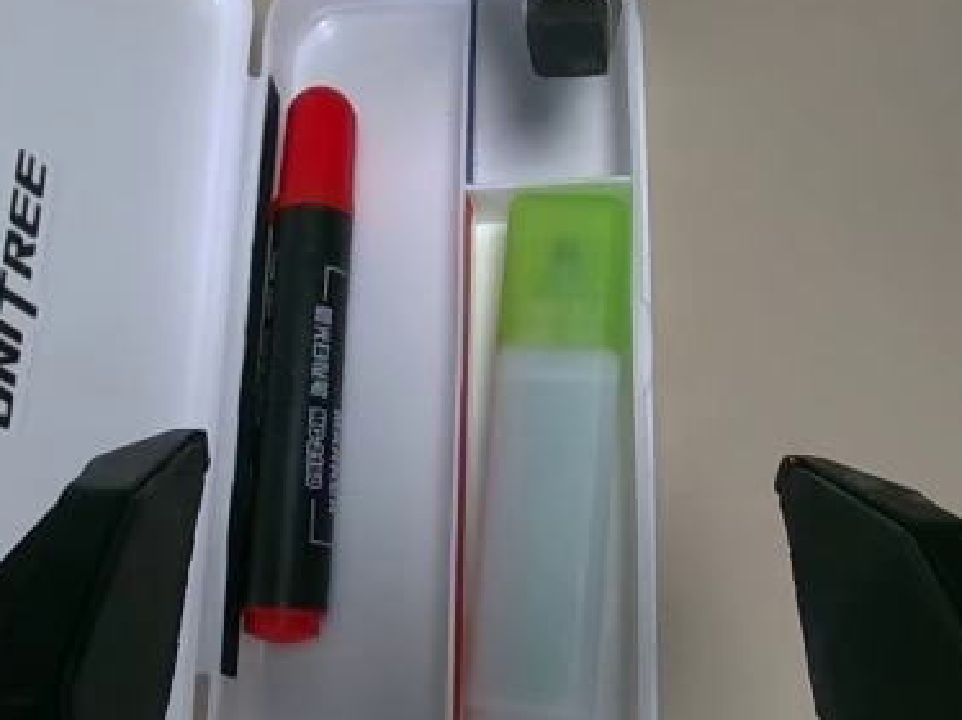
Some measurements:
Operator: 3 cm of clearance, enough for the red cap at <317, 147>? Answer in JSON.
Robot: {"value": true}
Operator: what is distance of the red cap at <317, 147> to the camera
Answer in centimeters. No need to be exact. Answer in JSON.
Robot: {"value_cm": 23}
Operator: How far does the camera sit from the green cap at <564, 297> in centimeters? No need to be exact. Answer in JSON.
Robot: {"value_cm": 21}
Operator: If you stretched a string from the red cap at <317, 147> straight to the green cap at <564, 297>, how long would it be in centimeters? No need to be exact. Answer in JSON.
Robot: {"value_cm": 7}
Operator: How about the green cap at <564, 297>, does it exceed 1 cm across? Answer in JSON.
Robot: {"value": true}
